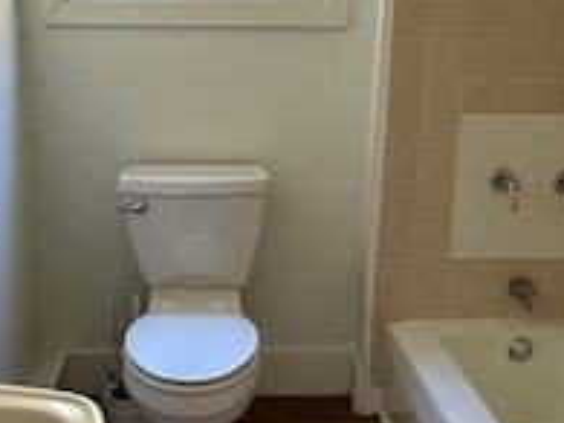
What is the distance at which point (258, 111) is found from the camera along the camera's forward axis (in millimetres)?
2297

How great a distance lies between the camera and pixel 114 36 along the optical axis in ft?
7.27

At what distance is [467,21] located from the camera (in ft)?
6.85

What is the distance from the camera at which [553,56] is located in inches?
83.5

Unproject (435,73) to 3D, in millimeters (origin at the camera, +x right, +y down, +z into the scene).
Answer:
(433, -390, 2115)

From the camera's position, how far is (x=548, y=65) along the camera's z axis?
6.97 feet

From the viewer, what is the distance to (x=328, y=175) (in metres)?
2.37

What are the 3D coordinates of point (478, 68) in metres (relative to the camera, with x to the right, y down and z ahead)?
(0.56, -0.41, 2.12)

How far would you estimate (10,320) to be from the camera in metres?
2.04

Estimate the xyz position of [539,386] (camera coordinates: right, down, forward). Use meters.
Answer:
(0.77, 0.53, 2.21)

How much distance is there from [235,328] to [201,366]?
0.23 m

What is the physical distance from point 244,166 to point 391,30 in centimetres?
61

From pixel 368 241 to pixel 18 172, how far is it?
1099mm

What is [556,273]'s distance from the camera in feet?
7.50

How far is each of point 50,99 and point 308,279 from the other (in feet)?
3.33

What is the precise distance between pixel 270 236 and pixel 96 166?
606 millimetres

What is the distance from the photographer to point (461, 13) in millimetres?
2083

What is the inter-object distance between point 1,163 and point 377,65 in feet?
3.69
